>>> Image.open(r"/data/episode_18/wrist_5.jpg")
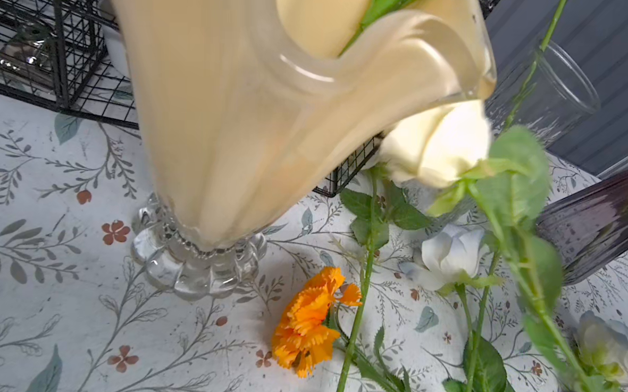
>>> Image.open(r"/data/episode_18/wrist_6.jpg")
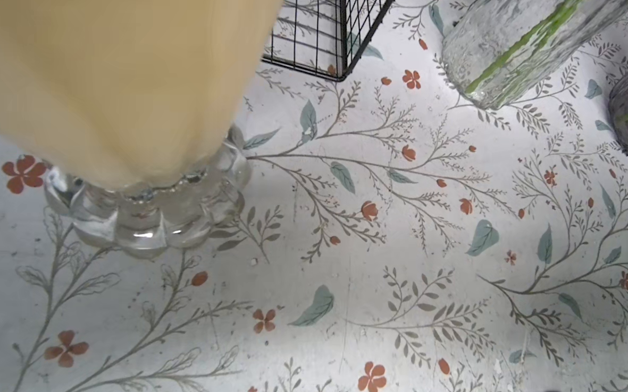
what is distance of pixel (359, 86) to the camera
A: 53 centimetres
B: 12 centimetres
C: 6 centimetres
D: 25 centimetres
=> D
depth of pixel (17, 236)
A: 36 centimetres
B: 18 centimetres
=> B
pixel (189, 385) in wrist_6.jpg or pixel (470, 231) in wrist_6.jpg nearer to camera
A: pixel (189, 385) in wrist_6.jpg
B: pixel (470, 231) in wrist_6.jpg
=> A
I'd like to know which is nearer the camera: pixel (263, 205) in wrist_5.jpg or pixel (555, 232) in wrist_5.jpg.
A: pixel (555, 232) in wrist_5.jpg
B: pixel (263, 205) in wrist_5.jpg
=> B
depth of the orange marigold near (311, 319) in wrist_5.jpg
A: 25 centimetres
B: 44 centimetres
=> A
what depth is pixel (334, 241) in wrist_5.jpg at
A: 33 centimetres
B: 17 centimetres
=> A
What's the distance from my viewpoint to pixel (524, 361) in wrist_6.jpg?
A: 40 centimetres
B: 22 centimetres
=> B
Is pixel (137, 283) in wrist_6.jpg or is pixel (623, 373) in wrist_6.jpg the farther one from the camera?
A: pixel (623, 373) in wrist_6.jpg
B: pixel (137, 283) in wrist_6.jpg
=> A
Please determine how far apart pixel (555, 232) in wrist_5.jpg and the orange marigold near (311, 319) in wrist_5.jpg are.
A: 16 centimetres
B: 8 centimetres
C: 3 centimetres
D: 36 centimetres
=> D
